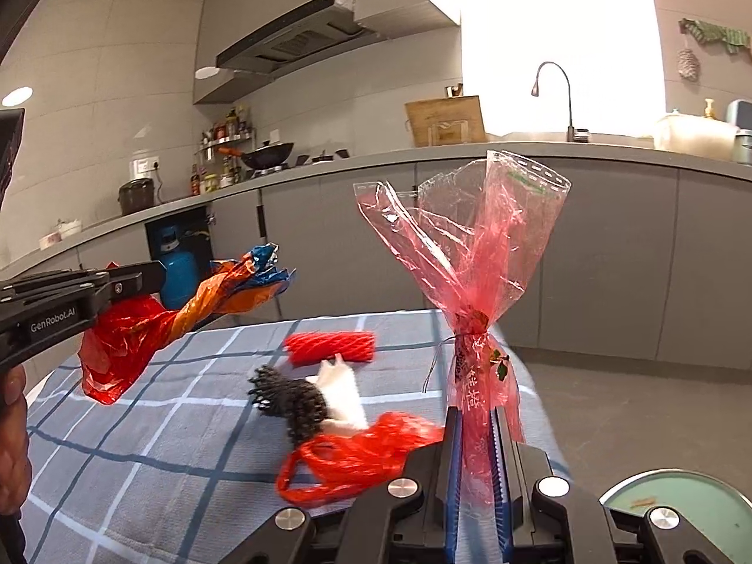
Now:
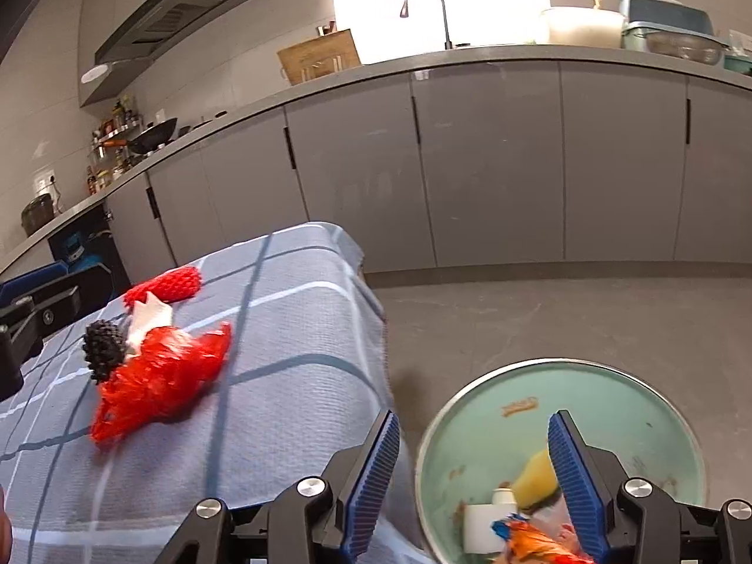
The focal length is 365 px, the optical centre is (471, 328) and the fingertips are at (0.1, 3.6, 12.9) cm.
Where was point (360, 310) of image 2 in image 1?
[542, 411]
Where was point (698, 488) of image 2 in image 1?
out of view
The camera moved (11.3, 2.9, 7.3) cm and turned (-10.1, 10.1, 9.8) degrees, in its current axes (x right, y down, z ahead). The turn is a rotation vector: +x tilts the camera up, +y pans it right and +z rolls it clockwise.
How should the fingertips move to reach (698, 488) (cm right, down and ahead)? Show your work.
Match in image 1: out of view, so can't triangulate
Depth by eye ≈ 20.9 cm
Right of the camera ≈ 16.6 cm
Down from the camera ≈ 11.7 cm
From the fingertips = (right, down, depth) − fingertips = (16.6, 11.7, 20.9) − (0.1, 3.6, 12.9) = (16.5, 8.1, 8.0) cm
If I closed now, would that point be between the fingertips? no
